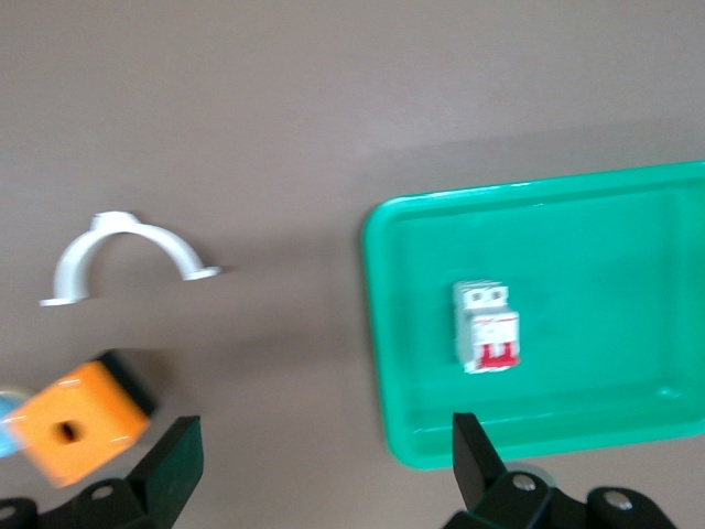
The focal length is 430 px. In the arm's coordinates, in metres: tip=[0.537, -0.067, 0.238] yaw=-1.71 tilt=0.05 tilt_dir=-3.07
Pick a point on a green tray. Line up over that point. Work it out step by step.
Green tray: at (598, 254)
Where the gripper would land: (338, 287)
Offset right in the image ≈ 0.246 m
Offset up in the image ≈ 0.028 m
Image right, in the arm's axes = (cos(yaw), sin(yaw)) = (cos(-1.71), sin(-1.71)) = (-0.139, -0.990)
Image up, in the arm's axes = (-sin(yaw), cos(yaw)) = (0.990, -0.139)
Move = offset right · image right + offset up · image up = 0.246 · (-0.139, -0.990) + 0.028 · (0.990, -0.139) = (-0.006, -0.247) m
Goal = tip + move = (0.537, -0.067) + (-0.006, -0.247) = (0.531, -0.314) m
Length of the move = √((-0.006)² + (-0.247)²) = 0.247 m
Already lined up (within 0.02 m)? 0.247 ≥ 0.02, so no
